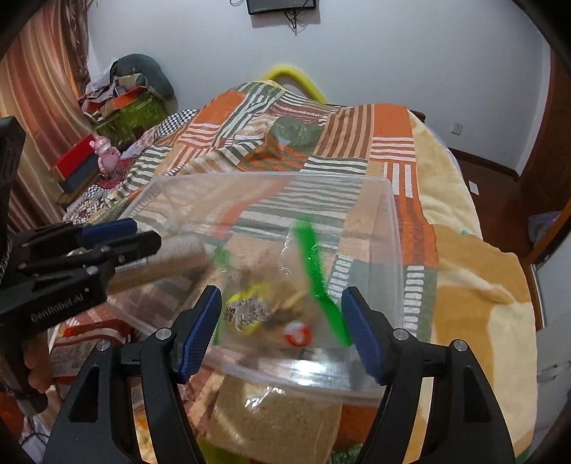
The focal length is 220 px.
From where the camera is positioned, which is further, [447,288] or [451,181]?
[451,181]

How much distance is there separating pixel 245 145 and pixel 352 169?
21.3 cm

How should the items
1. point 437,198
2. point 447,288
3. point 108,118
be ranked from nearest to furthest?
point 447,288, point 437,198, point 108,118

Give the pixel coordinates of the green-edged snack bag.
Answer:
(274, 303)

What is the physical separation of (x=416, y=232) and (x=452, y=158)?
333 millimetres

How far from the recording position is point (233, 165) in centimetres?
40.6

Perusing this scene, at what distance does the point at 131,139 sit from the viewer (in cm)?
116.9

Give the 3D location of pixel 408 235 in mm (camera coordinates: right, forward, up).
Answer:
(131, 196, 2)

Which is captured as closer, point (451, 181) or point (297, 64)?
point (451, 181)

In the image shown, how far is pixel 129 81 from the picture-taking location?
1021 millimetres

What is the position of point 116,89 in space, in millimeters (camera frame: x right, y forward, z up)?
(-1188, 1005, 1080)

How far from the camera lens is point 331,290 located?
0.594 ft

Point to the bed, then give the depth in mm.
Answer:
(464,250), 171 mm

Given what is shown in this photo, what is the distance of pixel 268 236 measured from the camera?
0.235 metres

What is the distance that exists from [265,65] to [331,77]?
0.425m

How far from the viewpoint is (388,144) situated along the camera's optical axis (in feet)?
1.338

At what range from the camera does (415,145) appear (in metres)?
0.380

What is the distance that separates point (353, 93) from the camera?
1.146m

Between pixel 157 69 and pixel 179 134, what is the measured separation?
3.918ft
